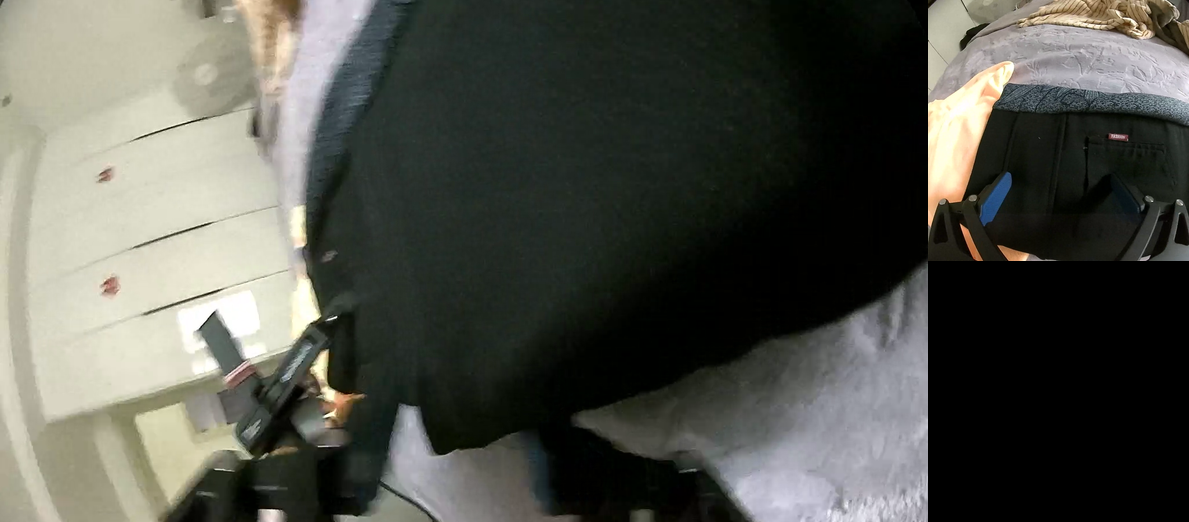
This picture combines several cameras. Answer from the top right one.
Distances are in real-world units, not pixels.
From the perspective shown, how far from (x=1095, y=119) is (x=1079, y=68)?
0.330ft

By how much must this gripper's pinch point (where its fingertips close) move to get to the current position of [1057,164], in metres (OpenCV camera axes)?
(-0.003, -0.007, -0.007)

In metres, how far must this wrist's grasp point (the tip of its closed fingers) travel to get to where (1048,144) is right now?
0.029

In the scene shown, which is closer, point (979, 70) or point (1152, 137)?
point (1152, 137)

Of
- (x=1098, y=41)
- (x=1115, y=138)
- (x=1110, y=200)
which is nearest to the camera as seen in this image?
(x=1110, y=200)

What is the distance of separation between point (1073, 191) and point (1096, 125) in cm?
7.2

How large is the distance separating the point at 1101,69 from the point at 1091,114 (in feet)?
0.317

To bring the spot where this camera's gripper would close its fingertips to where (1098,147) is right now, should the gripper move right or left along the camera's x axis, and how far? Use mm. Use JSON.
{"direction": "right", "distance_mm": 39}

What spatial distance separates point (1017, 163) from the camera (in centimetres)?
12.7

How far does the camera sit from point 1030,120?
14.6cm

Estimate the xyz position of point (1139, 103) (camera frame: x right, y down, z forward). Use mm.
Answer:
(105, -36, 133)

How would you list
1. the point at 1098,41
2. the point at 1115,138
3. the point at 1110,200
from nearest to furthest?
the point at 1110,200 → the point at 1115,138 → the point at 1098,41

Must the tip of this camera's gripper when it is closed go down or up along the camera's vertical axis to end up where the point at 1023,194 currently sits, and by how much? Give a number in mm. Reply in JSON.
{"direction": "down", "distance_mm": 24}

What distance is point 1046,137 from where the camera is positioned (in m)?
0.136

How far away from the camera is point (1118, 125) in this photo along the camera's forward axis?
0.419 feet

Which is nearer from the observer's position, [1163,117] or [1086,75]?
[1163,117]

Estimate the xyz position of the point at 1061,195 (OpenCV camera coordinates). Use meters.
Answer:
(0.003, 0.063, 0.109)

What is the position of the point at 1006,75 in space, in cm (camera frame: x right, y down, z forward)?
(-8.7, -9.3, 18.2)

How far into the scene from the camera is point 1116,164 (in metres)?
0.116

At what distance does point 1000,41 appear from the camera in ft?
0.951

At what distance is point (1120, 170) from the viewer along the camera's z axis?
0.112 metres

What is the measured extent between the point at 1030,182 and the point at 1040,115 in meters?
0.077

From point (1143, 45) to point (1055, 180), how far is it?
0.356m

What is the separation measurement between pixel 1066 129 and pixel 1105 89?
0.271ft

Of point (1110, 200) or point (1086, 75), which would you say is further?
point (1086, 75)

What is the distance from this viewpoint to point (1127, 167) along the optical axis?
0.112m

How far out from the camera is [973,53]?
0.984ft
